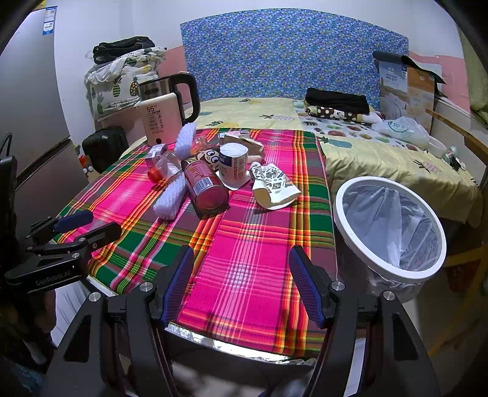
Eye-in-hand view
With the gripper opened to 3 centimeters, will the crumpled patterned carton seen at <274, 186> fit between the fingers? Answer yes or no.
no
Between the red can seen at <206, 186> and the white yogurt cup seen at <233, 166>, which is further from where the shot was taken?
The white yogurt cup.
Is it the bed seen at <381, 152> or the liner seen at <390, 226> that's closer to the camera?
I'd say the liner.
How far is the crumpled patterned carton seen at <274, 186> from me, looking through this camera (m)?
Somewhere near 0.298 meters.
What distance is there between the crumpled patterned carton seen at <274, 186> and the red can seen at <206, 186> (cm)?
Looks like 11.2 centimeters.
